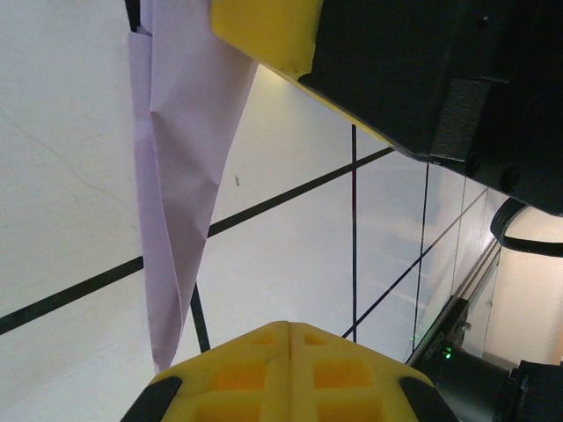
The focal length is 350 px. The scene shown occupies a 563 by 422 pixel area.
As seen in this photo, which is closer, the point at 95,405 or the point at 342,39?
the point at 342,39

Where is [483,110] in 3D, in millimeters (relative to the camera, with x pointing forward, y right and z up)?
(87, 51, 26)

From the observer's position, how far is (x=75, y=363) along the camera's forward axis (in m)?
0.091

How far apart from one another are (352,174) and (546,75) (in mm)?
103

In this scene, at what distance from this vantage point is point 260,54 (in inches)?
3.37

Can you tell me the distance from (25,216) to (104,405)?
0.060 metres

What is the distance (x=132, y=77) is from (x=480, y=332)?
2.230ft

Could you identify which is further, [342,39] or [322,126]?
[322,126]

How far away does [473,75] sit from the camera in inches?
3.24

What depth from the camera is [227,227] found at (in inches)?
4.74

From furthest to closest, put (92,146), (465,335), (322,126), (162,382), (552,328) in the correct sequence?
(552,328), (465,335), (322,126), (92,146), (162,382)

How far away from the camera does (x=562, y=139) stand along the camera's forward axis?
0.067 meters

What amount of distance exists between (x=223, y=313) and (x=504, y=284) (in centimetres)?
62.3

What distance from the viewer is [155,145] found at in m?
0.095

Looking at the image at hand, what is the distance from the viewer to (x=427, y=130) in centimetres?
8.1

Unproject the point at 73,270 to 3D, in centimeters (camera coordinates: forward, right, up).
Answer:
(8.6, -5.1, -1.4)

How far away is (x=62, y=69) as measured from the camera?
0.248 ft
